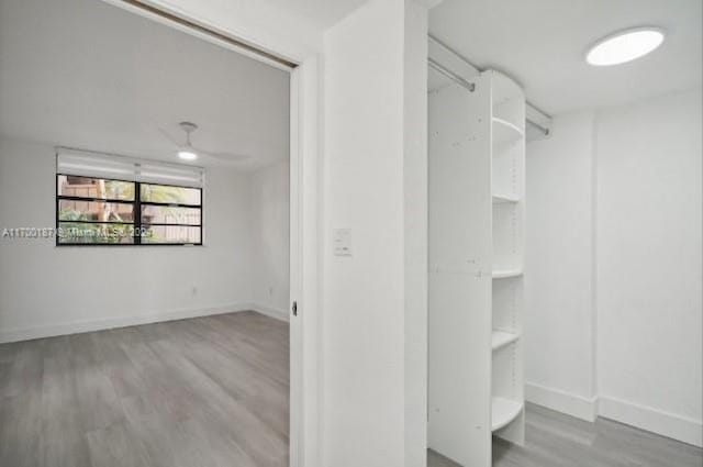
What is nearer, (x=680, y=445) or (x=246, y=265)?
(x=680, y=445)

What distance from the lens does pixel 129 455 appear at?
2.03 meters

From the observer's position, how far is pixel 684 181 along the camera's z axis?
222cm

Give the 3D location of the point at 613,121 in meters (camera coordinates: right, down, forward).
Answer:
(1.90, -0.81, 2.50)

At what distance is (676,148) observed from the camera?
7.39ft

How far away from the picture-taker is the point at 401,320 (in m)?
1.29

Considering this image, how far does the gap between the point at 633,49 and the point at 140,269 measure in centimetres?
570

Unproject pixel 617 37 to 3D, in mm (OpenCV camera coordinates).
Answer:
(1254, -921, 1619)

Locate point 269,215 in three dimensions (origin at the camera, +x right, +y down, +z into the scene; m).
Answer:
(-1.36, -0.29, 5.72)

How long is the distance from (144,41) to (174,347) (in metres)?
3.23

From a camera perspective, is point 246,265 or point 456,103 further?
point 246,265

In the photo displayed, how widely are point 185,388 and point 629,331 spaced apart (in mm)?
3470

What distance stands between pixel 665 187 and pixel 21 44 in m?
4.22

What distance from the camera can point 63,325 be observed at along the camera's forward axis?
441 cm

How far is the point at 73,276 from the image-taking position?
446 cm

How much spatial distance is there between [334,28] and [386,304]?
1.27 meters

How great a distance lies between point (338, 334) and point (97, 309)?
4.61 metres

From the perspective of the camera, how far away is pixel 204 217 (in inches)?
221

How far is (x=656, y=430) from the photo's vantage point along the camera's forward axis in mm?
2289

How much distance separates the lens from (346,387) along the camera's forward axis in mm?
1506

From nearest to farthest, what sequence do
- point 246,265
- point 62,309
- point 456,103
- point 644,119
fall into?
point 456,103
point 644,119
point 62,309
point 246,265

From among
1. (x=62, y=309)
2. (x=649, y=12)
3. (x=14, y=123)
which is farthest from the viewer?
(x=62, y=309)

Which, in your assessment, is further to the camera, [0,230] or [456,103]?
[0,230]
